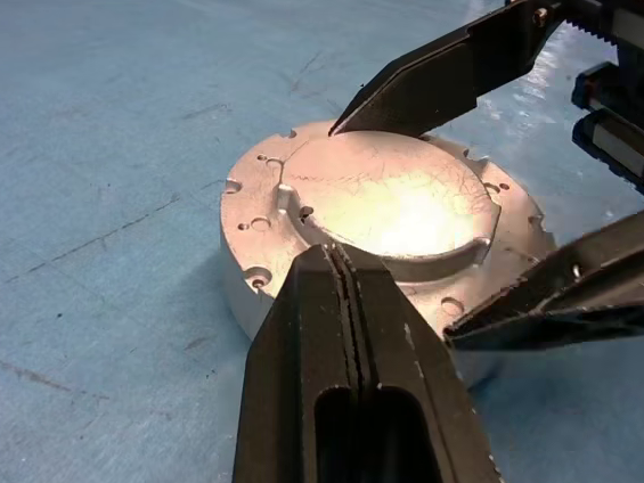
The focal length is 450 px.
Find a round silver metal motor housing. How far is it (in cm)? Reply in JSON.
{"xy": [451, 224], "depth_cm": 11.5}
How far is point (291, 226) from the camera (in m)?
0.119
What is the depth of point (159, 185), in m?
0.184
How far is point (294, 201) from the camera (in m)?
0.121
